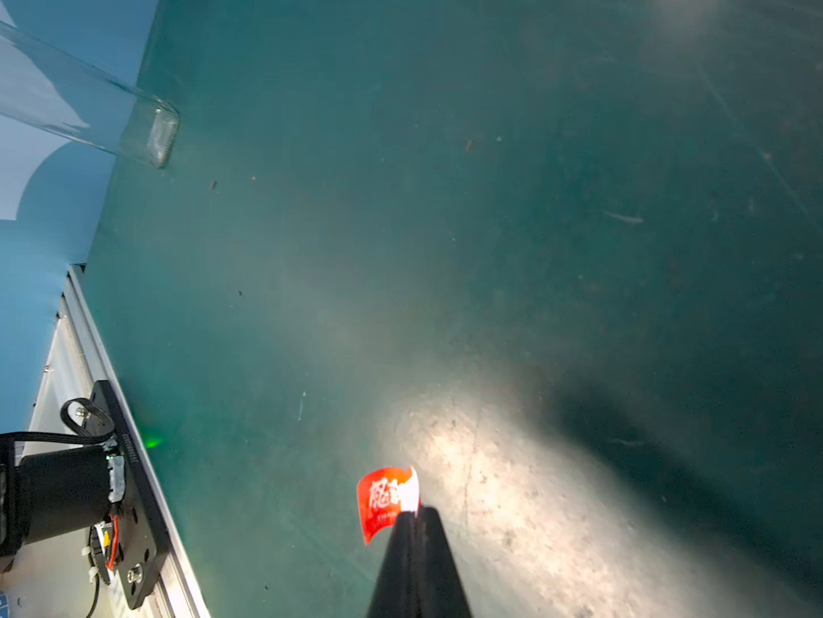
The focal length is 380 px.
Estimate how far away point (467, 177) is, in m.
0.17
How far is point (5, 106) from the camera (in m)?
0.28
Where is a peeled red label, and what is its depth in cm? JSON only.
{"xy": [378, 502], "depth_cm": 11.7}
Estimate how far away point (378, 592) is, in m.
0.07
